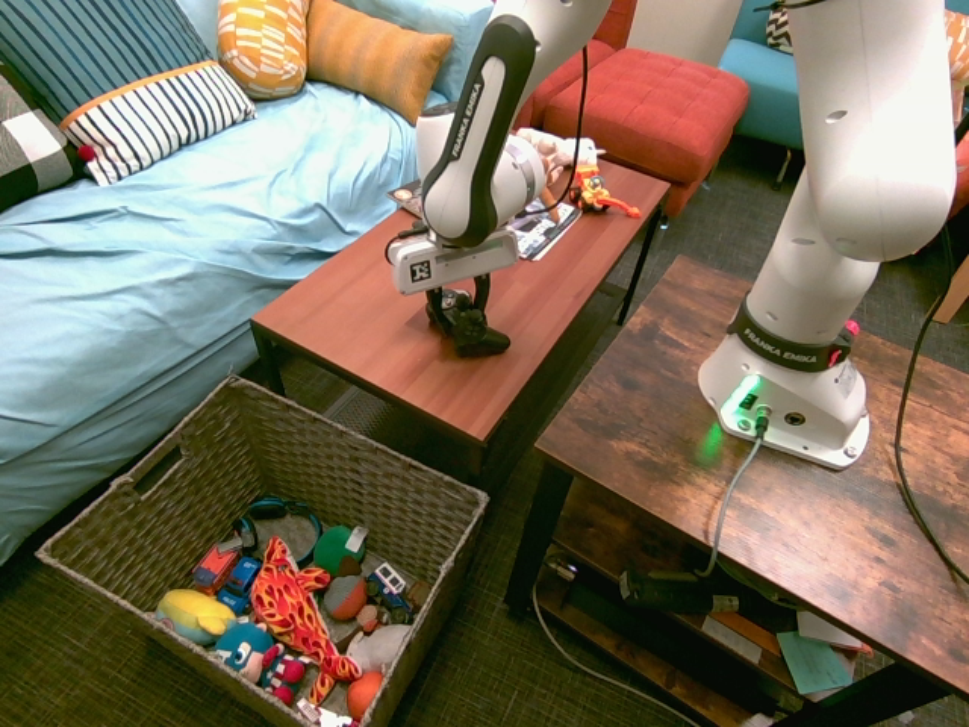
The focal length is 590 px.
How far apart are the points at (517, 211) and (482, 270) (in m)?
0.196
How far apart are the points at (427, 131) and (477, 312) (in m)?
0.323
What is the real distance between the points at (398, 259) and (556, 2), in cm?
39.1
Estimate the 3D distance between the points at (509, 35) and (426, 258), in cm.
34.7
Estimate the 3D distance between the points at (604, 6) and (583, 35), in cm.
3.2
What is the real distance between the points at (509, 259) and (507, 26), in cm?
38.7
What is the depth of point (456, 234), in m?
0.706
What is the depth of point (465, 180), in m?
0.668
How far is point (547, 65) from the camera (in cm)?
59.3
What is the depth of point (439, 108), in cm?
76.5
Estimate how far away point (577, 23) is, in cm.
58.1
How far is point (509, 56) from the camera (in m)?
0.586
